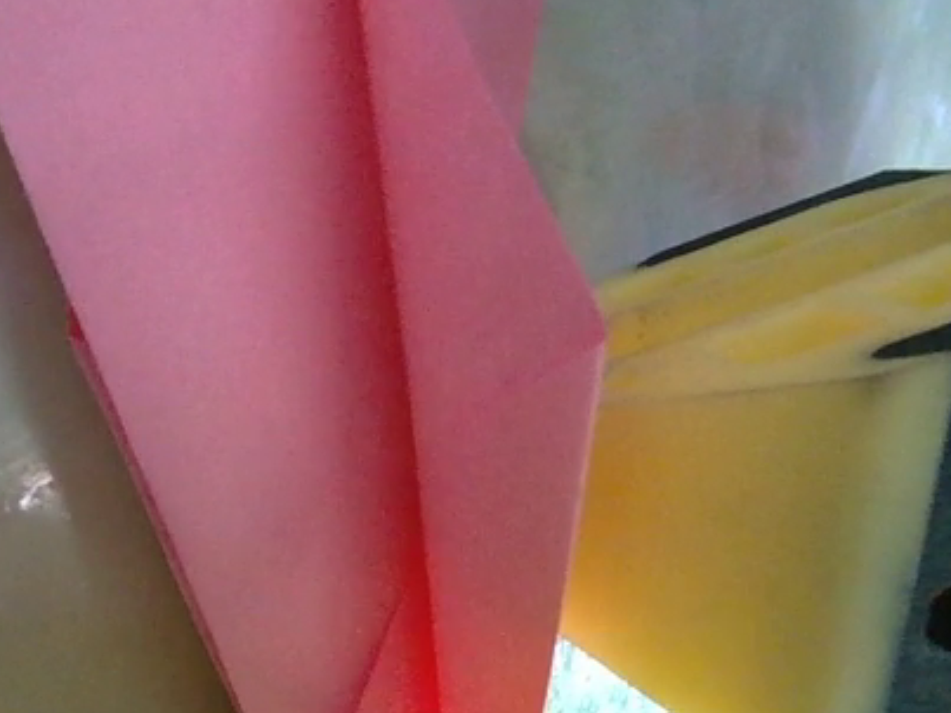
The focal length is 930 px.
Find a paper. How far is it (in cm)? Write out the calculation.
Location: (258, 95)
Edges: (138, 476), (593, 305)
Span in pixels = sqrt((593 - 138)^2 + (476 - 305)^2) = 486 px
Real span: about 3.9 cm
Depth = focal length * real span / span in pixels = 930 * 3.9 / 486 = 7.5 cm
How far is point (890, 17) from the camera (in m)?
0.180
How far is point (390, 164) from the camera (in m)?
0.081
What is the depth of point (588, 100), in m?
0.112
